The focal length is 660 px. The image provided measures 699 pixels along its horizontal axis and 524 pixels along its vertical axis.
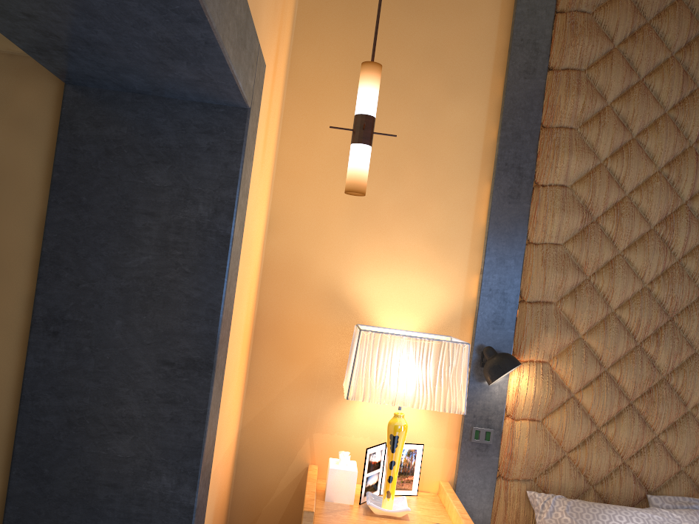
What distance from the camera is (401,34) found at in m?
3.36

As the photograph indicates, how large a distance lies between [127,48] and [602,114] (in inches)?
97.0

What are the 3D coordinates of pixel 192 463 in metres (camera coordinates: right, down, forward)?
(-0.49, 0.63, 2.02)

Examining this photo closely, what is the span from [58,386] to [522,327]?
214 cm

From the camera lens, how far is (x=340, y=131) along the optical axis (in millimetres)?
3335

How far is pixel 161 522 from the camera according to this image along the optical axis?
2011mm

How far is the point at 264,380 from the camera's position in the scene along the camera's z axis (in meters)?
3.27

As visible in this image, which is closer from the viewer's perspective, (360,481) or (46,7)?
(46,7)

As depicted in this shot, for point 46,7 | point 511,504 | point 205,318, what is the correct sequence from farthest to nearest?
point 511,504, point 205,318, point 46,7

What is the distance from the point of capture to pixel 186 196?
2.05 metres

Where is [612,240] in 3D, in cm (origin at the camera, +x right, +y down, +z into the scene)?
(131, -11, 328)

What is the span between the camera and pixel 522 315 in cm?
325

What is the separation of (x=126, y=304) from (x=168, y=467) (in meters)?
0.52

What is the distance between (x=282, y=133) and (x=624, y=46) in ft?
5.80

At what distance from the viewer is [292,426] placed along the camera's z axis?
3.27 m

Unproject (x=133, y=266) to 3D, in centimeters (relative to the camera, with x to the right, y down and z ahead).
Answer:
(-68, 1, 204)

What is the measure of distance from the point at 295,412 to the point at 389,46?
1.92m

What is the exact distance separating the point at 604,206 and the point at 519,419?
113 cm

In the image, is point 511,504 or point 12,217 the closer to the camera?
point 12,217

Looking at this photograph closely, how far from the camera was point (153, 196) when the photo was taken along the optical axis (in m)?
2.05

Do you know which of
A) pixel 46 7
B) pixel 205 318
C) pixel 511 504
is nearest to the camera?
pixel 46 7

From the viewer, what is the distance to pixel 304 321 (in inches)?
130
